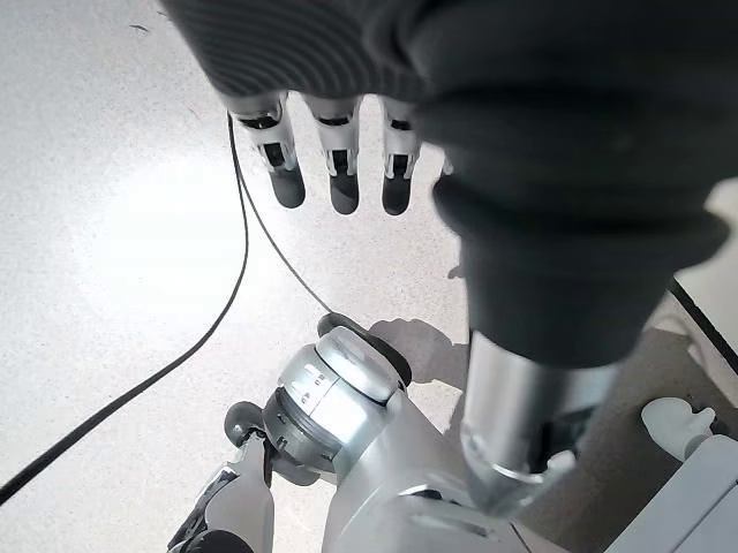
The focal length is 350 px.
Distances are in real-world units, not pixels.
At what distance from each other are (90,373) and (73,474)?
18.5cm

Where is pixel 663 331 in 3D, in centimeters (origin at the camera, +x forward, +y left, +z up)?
(70.8, -59.1, -5.2)

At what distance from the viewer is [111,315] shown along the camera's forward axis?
61.9cm

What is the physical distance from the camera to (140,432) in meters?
0.636

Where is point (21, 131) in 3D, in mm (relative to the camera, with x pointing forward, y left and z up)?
(597, 568, 287)

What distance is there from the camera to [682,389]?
27.91 inches

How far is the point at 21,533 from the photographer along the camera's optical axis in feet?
2.089

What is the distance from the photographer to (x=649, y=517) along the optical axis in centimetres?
60.5

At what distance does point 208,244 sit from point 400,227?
0.345 metres

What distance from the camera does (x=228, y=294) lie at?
62.6 centimetres

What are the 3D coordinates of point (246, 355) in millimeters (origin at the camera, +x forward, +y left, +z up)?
(638, 210, -91)

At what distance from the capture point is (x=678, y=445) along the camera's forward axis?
654mm

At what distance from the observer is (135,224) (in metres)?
0.611

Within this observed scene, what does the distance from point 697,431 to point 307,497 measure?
0.715 m

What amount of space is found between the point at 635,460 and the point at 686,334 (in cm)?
26.7

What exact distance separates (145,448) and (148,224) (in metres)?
0.394

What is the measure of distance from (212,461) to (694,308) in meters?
0.963

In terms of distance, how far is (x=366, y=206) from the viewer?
0.661 m
